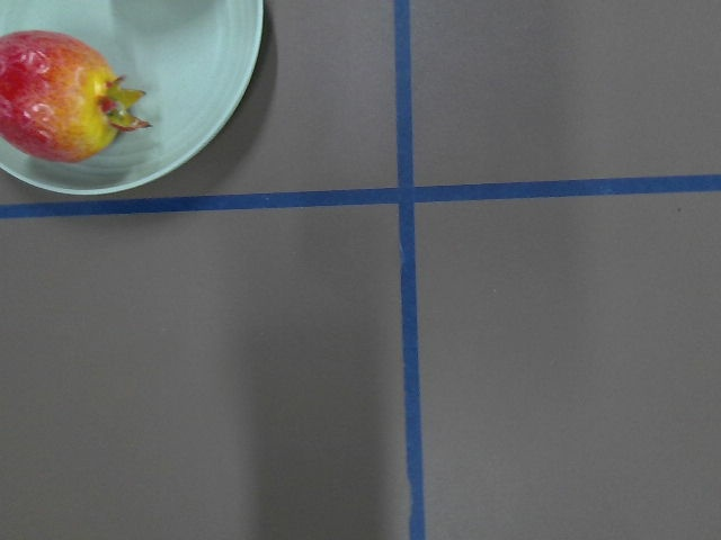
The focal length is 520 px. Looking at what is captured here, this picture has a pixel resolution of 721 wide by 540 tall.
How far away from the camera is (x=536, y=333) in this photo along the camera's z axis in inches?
12.81

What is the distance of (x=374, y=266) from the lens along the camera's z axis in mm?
339

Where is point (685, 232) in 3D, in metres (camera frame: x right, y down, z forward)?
(0.198, -0.022, 0.316)

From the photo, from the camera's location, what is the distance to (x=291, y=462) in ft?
1.124

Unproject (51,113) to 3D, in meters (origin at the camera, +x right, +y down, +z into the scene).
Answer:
(-0.180, -0.090, 0.301)

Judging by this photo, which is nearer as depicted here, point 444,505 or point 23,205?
point 444,505

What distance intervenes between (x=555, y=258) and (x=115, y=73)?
0.320 m

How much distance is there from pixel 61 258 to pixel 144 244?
6.3 cm

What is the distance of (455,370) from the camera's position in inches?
13.03

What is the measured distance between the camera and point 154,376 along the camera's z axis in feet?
1.167

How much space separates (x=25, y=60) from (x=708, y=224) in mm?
415

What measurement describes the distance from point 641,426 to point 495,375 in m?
0.092

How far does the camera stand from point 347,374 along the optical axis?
339mm

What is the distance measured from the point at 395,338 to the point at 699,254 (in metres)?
0.192

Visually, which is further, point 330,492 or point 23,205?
point 23,205

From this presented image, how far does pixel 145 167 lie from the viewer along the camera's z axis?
343mm

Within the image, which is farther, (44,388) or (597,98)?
(44,388)

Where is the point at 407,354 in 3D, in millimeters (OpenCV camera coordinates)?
(30, 56, 335)

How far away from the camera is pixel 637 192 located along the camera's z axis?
32.0cm

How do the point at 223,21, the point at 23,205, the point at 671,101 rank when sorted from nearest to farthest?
the point at 671,101 < the point at 223,21 < the point at 23,205

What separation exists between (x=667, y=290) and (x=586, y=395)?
0.081 metres

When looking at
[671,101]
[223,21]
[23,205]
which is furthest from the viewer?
[23,205]

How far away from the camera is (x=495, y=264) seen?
32.9 cm
